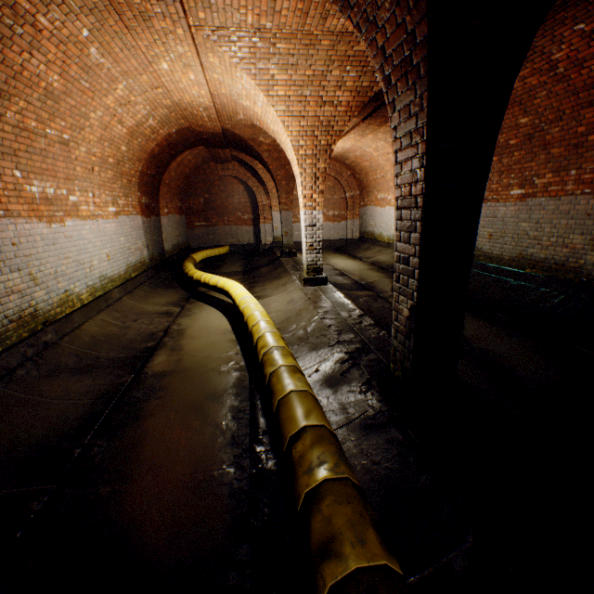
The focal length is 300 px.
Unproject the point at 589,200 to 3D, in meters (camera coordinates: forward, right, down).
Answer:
(5.52, 5.44, -1.80)

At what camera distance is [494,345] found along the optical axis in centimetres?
497

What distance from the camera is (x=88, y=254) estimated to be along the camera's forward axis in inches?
239

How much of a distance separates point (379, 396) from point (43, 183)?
5.95 metres

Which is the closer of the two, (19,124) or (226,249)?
(19,124)

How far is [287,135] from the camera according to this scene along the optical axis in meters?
6.11

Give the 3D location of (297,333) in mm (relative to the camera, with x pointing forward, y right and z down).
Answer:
(5148, 8, 636)

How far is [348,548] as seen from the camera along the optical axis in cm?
143

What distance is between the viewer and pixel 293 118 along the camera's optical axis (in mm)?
5887

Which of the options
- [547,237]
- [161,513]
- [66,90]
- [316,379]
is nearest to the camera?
[161,513]

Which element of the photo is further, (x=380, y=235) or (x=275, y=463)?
(x=380, y=235)

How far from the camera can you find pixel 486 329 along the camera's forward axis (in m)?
5.60

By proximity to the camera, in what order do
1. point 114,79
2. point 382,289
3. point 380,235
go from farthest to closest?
point 380,235, point 382,289, point 114,79

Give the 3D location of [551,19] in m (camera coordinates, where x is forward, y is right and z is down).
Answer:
(4.30, 3.69, -4.03)

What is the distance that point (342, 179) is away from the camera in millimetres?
16406

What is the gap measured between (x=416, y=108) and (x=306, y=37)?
366 cm

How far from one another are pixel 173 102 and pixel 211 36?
307cm

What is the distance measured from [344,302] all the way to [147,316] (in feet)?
14.2

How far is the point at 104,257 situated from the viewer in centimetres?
671

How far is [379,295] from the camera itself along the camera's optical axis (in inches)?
300

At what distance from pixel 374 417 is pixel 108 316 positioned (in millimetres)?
5600

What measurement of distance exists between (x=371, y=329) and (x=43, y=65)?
19.1 ft
